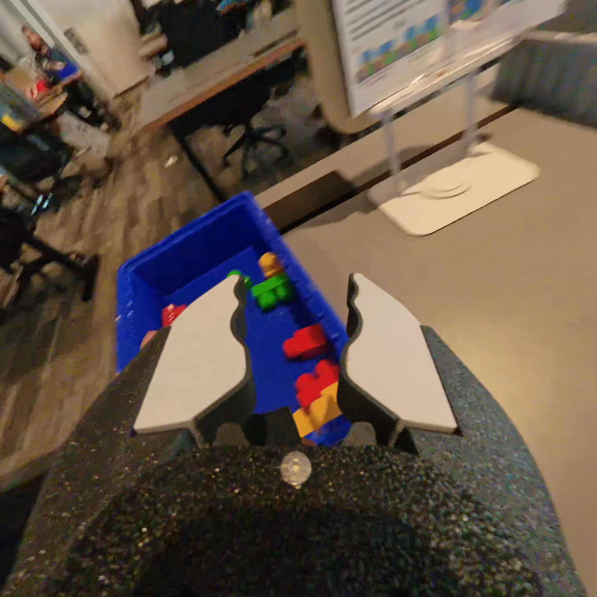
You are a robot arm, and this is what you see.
checking depth order, point (103, 418) or point (332, 60) nearer the camera?

point (103, 418)

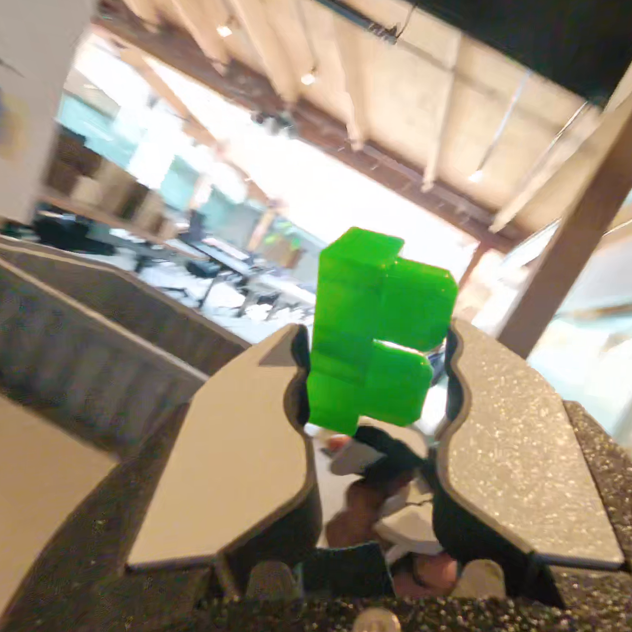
checking depth order, point (411, 389) or point (396, 500) nearer the camera?

point (411, 389)

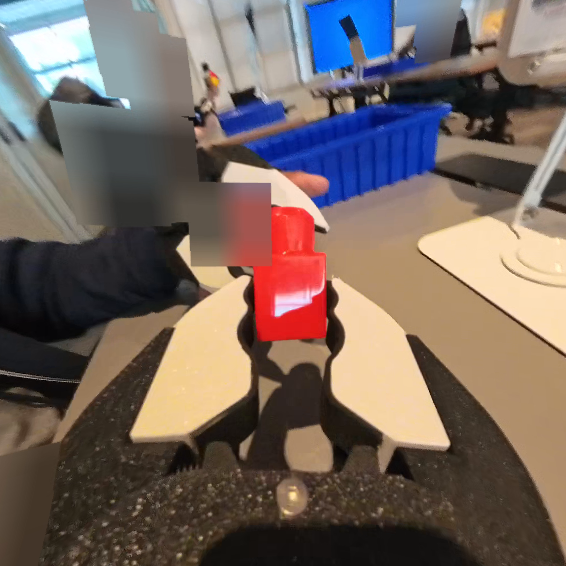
checking depth order, point (173, 413) or point (380, 552) nearer the camera?

point (380, 552)

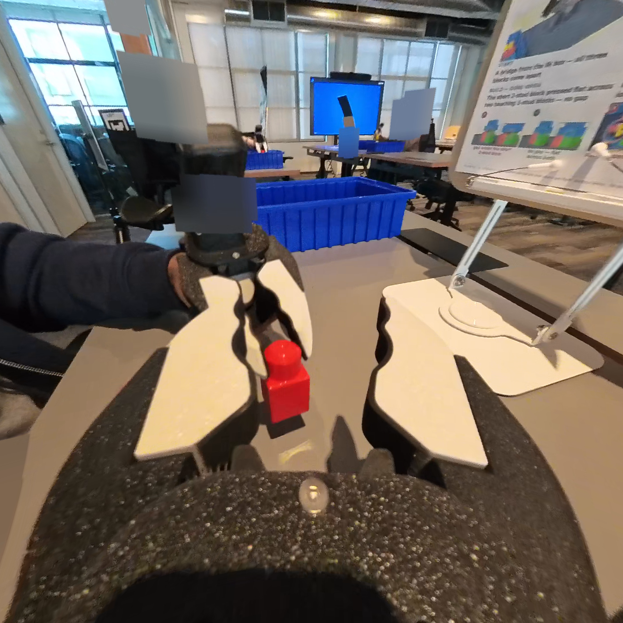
checking depth order, point (70, 131) or point (605, 255) nearer the camera?

point (605, 255)

